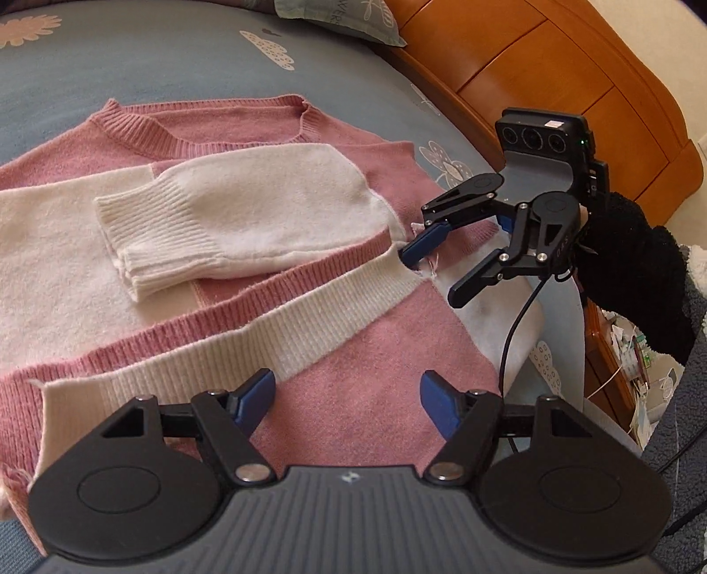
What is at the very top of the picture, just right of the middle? It is part of a pillow, grey-green with a printed pattern.
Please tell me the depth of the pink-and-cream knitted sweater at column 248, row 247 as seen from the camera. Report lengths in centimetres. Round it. 18
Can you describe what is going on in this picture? A knitted garment lies partly folded on a bed while a hand-held gripper on the right holds its edge and the camera's own gripper reaches in from below.
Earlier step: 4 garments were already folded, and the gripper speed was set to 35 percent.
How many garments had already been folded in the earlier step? 4 garments had already been folded.
